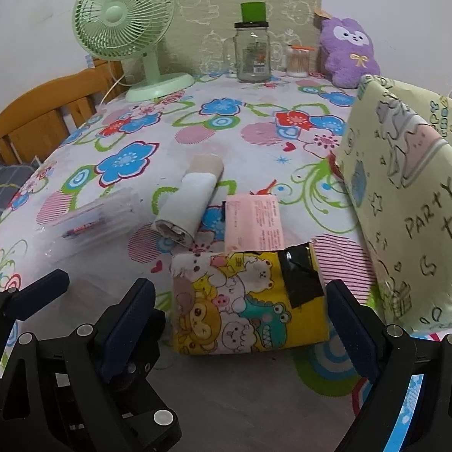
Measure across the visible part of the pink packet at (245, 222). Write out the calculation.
Actual span ≈ 3.8 cm
Opposite edges: (225, 223), (280, 221)
Span in pixels = √((280 − 225)² + (223 − 221)²) = 55 px
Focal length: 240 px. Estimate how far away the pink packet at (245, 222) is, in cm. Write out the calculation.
Depth = focal length × actual span ÷ span in pixels = 240 × 3.8 ÷ 55 = 16.6 cm
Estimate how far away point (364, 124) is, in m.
0.131
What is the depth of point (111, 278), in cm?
14.6
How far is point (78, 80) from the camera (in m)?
0.490
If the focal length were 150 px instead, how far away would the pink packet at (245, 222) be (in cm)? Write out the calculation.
Depth = focal length × actual span ÷ span in pixels = 150 × 3.8 ÷ 55 = 10.4 cm
